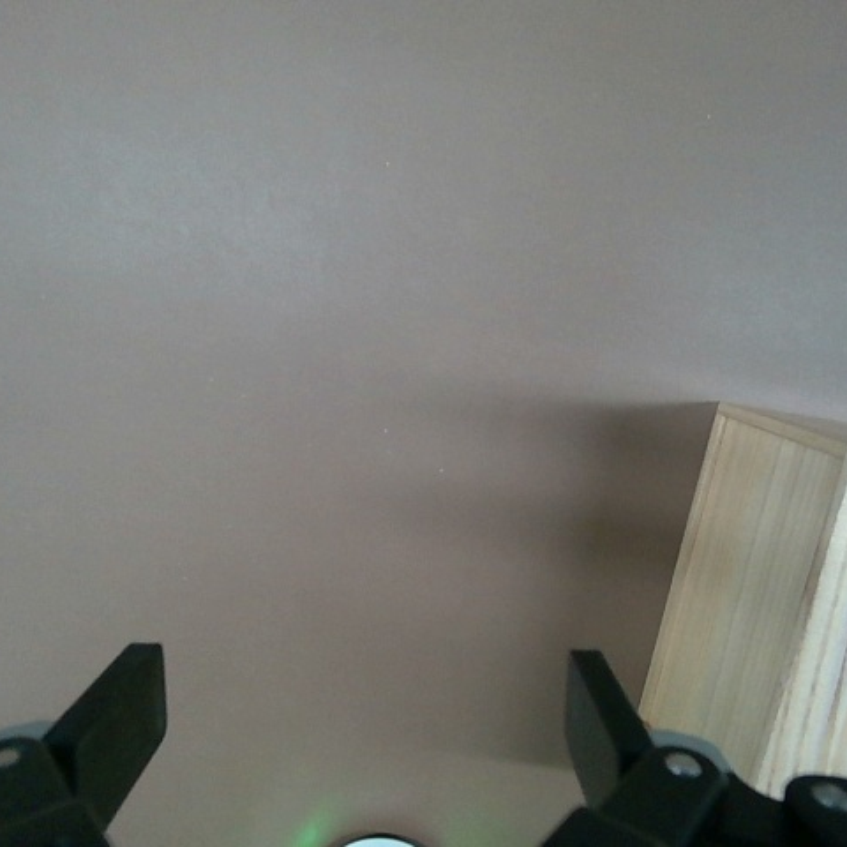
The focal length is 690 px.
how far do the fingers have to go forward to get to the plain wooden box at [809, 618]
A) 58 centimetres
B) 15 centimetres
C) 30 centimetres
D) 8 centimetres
C) 30 centimetres
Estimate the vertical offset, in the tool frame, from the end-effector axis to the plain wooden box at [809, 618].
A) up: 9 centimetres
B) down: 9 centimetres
B) down: 9 centimetres
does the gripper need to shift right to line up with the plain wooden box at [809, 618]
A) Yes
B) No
A) Yes
